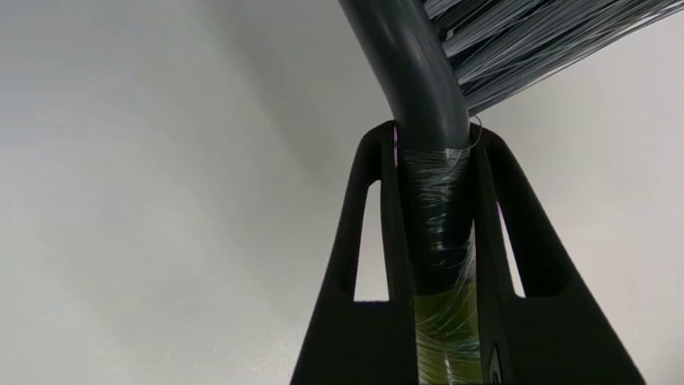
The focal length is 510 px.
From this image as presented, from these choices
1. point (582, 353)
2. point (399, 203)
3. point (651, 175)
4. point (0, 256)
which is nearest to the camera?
point (582, 353)

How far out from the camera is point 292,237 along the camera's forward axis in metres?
0.215

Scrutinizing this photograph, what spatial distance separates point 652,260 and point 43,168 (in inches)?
10.63

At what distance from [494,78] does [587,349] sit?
6.5 centimetres

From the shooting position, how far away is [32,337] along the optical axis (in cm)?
20.3

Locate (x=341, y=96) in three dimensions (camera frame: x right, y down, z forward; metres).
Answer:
(0.000, -0.042, 0.219)

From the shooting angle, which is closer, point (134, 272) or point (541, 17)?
point (541, 17)

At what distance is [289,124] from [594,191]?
0.146 metres

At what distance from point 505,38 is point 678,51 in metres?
0.193

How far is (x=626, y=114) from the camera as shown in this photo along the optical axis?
0.769 feet

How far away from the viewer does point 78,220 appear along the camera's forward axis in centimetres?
20.6

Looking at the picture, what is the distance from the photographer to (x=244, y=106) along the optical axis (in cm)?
21.4

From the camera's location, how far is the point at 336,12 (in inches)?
8.65

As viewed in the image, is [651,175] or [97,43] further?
[651,175]

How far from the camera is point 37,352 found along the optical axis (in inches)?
8.00

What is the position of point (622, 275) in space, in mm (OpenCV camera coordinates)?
(134, 40, 232)

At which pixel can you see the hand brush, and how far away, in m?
(389, 31), 0.097 m

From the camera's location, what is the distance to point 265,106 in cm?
21.5
